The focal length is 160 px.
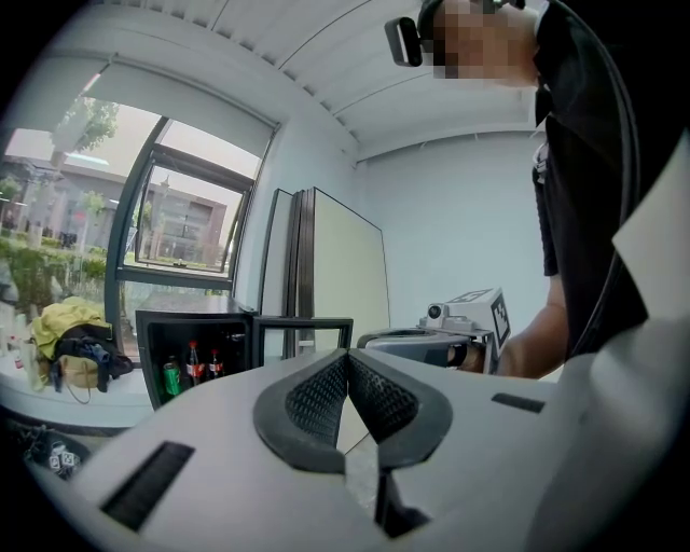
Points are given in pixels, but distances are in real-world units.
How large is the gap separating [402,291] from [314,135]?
1.77 m

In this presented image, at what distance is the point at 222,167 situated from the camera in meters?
0.99

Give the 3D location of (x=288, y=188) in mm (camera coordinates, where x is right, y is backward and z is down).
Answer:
(-464, -1178, -679)

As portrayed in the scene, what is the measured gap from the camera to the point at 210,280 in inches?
40.66

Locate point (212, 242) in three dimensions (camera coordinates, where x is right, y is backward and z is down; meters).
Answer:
(-1.127, -1.139, -0.260)

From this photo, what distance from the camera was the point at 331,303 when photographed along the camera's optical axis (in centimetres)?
94.1

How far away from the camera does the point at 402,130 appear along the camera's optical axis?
143.0 cm

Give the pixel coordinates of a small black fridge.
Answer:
[199,347]

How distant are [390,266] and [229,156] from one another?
1.77 m

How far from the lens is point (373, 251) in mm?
1425

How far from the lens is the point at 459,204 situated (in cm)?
120.4

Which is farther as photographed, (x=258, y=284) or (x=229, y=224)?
(x=229, y=224)

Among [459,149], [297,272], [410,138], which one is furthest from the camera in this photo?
[410,138]

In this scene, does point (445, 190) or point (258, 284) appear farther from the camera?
point (445, 190)

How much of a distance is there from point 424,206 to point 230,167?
5.780ft

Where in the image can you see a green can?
(170,377)

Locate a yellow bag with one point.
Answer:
(67, 322)

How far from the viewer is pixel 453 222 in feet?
4.05

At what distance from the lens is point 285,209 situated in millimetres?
1115

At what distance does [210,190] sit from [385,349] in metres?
1.64
